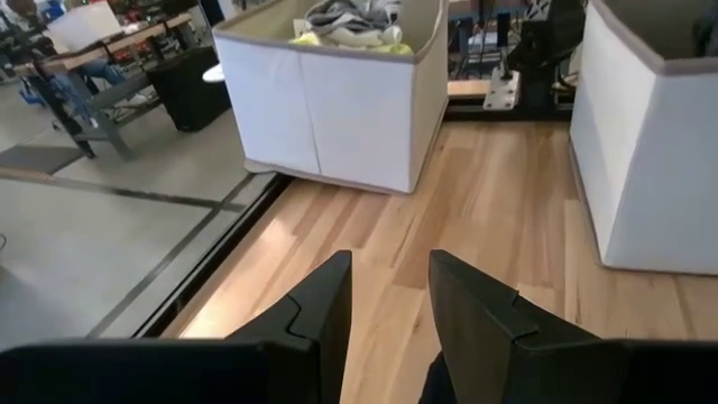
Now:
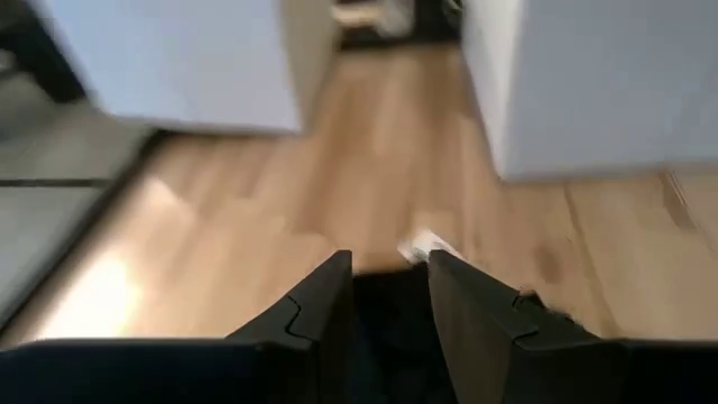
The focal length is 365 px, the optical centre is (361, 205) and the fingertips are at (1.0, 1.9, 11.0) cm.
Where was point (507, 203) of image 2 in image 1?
[611, 287]
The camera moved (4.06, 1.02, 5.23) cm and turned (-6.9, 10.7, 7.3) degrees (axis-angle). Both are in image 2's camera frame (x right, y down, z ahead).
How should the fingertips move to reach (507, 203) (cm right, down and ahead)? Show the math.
Match in image 1: (611, 287)
Lens distortion: small, but the point shifts too little to triangulate reliably
Estimated depth ≈ 33.9 cm
Right of the camera = (x - centre x) × depth / focal length = (507 - 361) × 33.9 / 365 = 13.6 cm
Down from the camera = (y - centre y) × depth / focal length = (203 - 205) × 33.9 / 365 = -0.2 cm
Offset = (right, down, depth) - fingertips = (13.6, -0.2, 33.9) - (1.0, 1.9, 11.0) = (12.6, -2.1, 22.9) cm
Between the fingers? no
